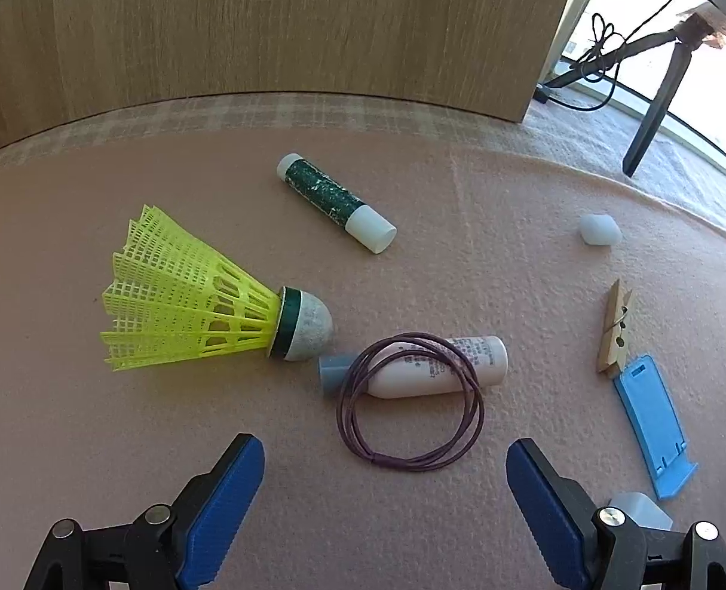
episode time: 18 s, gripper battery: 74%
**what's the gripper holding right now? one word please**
nothing

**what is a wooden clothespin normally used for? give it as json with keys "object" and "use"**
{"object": "wooden clothespin", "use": "clipping laundry to a line while it dries"}

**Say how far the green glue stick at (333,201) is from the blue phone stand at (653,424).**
0.199 m

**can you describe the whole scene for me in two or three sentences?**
a handful of small items are spread out on a pinkish surface, including a yellow shuttlecock, a green and white tube, a small bottle with a purple loop of cord over it, a wooden clothespin and a blue plastic piece. two dark gripper fingers with blue pads reach in from the bottom. there's a wooden panel along the back and a black metal leg with a cable near a bright window at the top right.

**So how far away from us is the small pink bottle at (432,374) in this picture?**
0.127 m

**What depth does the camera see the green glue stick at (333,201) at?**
0.168 m

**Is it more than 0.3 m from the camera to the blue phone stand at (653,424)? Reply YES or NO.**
NO

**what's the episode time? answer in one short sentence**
the episode time is 18 s.

